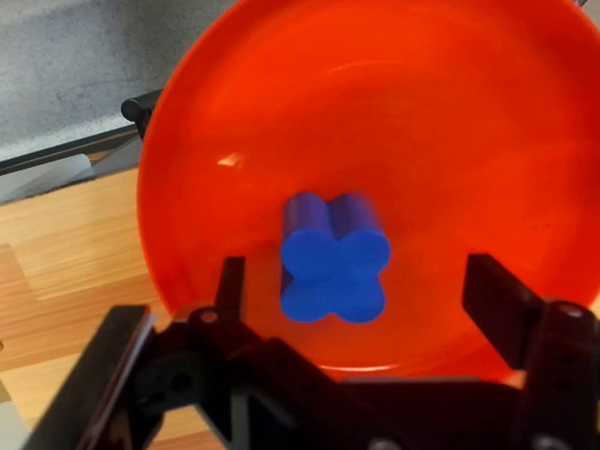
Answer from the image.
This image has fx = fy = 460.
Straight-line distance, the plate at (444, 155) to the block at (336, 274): 6.0 centimeters.
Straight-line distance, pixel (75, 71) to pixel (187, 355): 74.5 centimeters.
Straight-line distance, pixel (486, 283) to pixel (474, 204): 3.3 centimeters.
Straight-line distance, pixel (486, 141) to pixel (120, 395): 14.2 centimeters.
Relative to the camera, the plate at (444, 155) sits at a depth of 17.0 centimeters.
